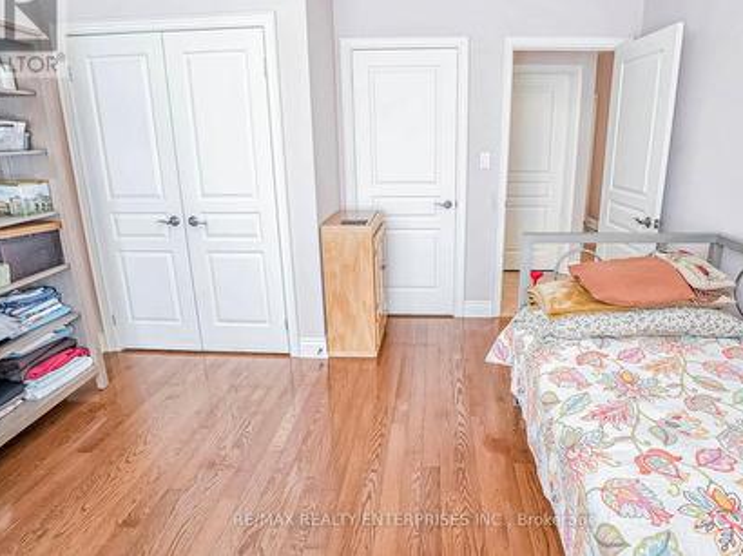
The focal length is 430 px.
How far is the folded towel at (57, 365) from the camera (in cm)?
218.2
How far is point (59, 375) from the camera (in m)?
2.176
